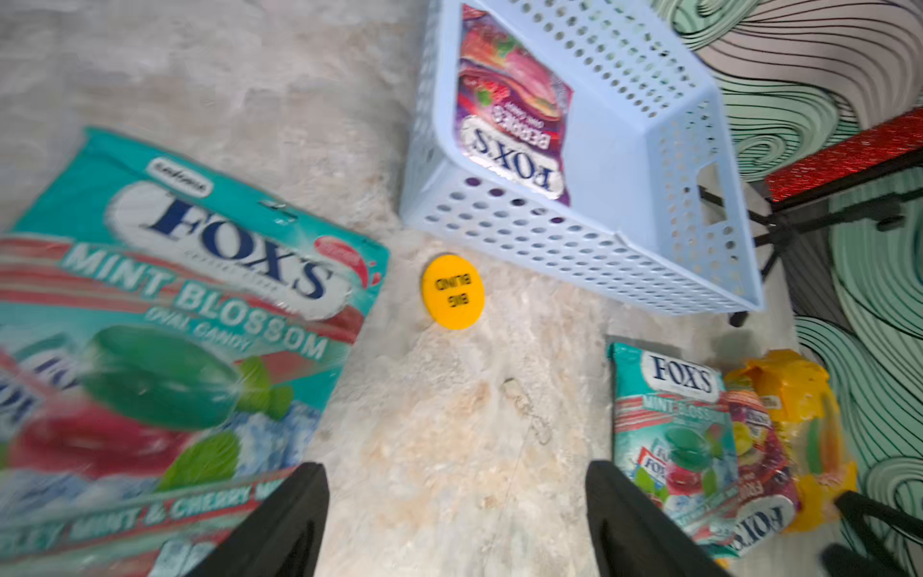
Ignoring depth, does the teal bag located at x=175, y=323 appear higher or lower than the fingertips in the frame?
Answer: higher
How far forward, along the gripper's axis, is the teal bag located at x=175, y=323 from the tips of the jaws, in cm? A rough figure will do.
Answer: 5 cm
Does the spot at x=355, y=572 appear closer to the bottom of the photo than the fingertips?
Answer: yes
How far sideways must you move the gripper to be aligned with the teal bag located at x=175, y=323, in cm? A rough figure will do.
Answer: 11 cm left
